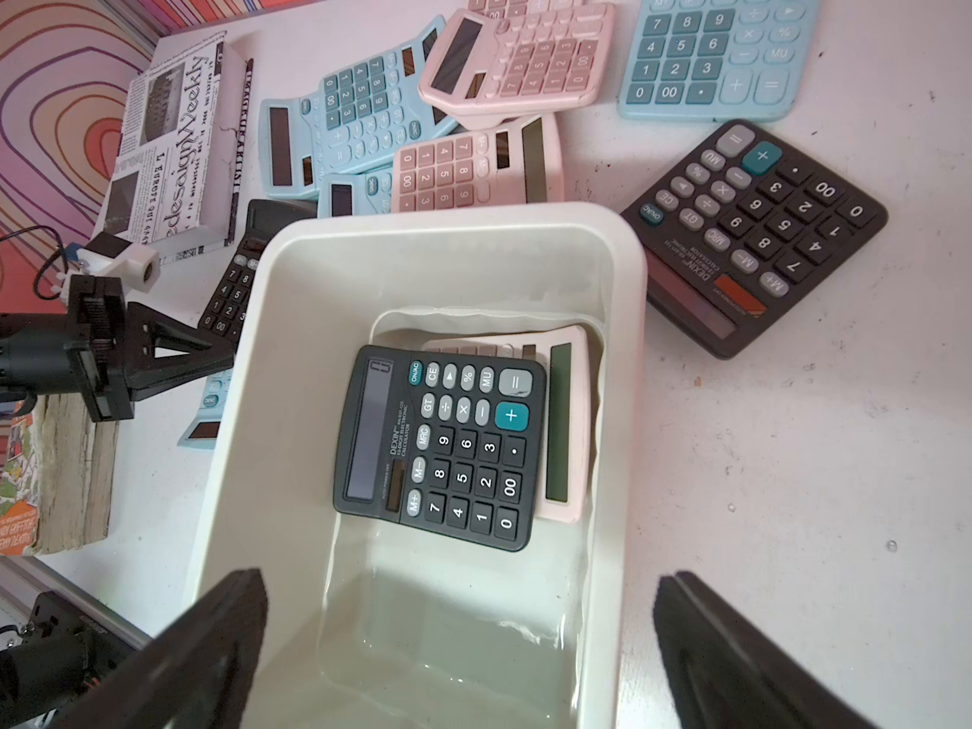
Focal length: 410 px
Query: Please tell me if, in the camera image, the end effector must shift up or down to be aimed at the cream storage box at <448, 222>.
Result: Up
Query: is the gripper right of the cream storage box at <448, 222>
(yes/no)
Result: Yes
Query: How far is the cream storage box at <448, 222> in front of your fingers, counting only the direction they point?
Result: 15.2 cm
